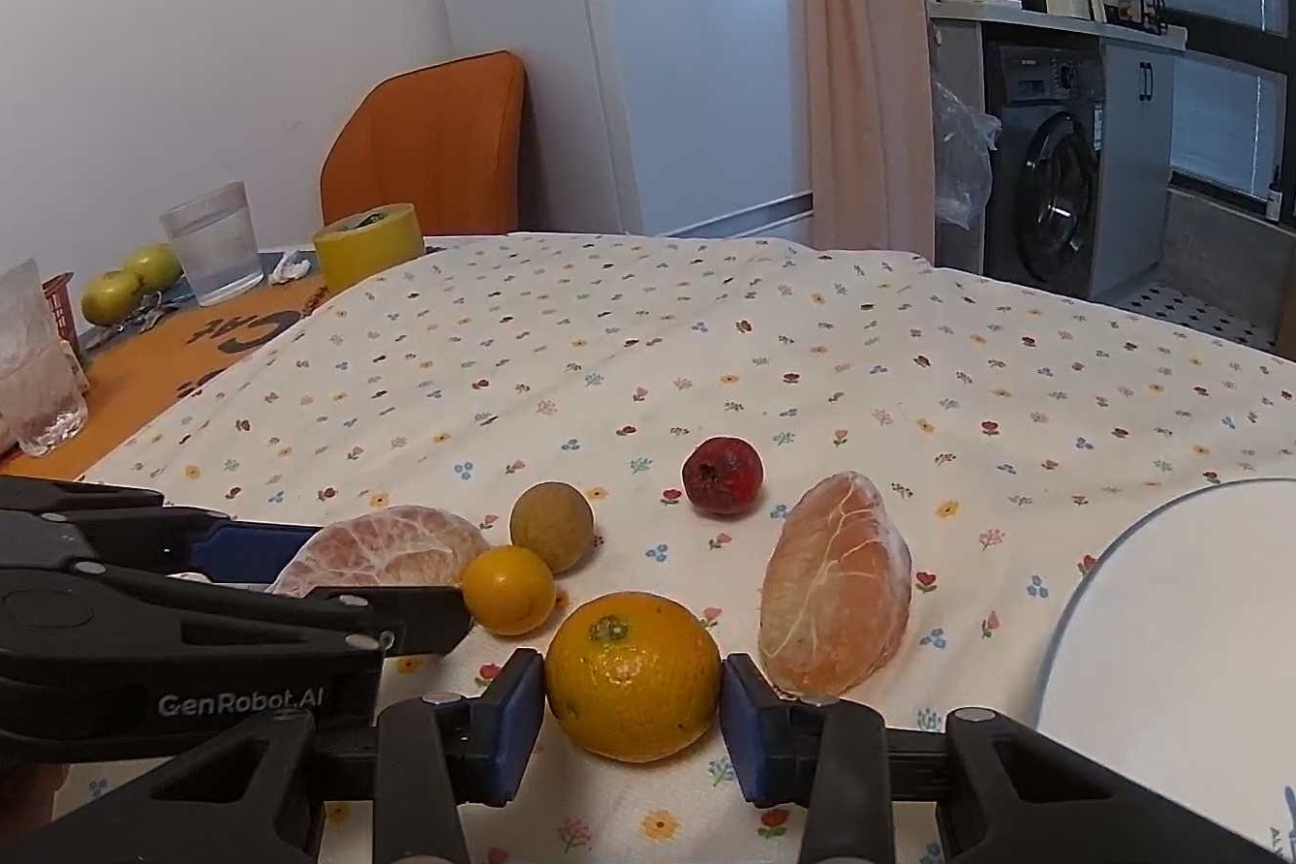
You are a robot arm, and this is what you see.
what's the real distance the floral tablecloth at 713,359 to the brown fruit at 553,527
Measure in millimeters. 133
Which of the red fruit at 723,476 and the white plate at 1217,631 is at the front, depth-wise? white plate
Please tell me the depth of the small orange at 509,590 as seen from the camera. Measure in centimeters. 18.9
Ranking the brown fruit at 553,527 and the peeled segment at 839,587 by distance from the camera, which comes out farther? brown fruit
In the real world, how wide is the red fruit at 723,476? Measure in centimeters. 2.6
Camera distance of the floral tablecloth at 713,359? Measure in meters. 0.306
